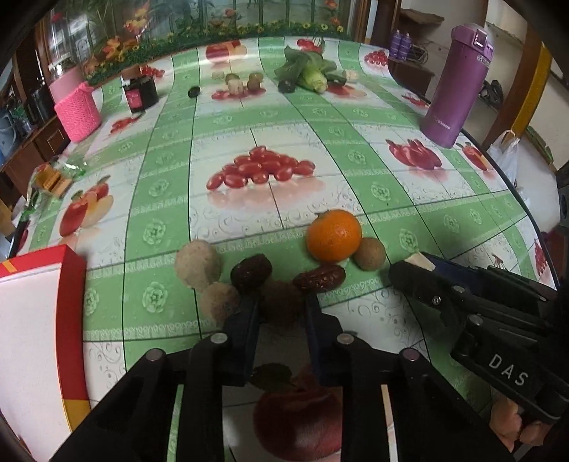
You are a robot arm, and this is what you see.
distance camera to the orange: 12 centimeters.
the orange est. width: 3 centimeters.
